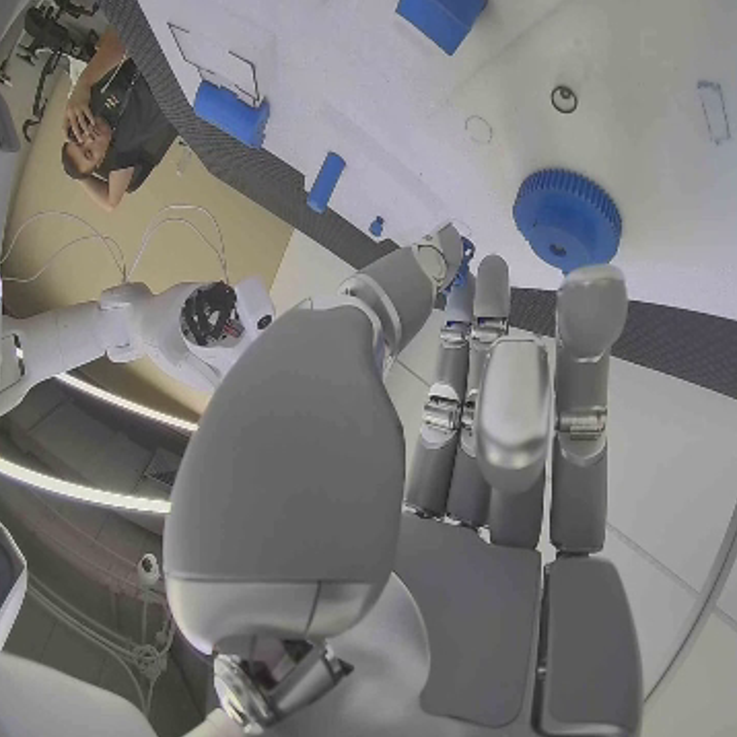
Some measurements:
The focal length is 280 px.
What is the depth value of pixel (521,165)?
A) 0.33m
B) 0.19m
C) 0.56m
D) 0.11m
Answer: D)
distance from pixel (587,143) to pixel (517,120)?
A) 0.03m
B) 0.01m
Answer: A)
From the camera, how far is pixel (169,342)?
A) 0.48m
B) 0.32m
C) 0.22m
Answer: B)
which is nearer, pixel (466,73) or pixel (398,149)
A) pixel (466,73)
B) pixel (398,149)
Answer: A)
